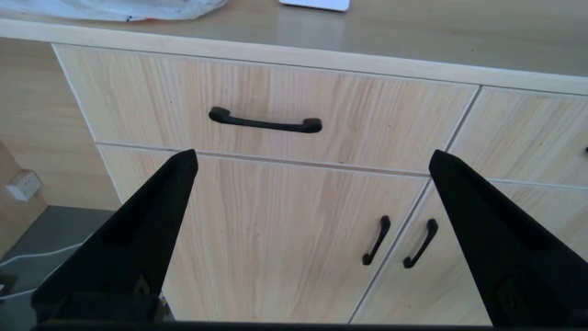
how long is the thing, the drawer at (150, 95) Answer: 0.452 meters
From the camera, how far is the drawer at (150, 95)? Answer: 0.354 meters
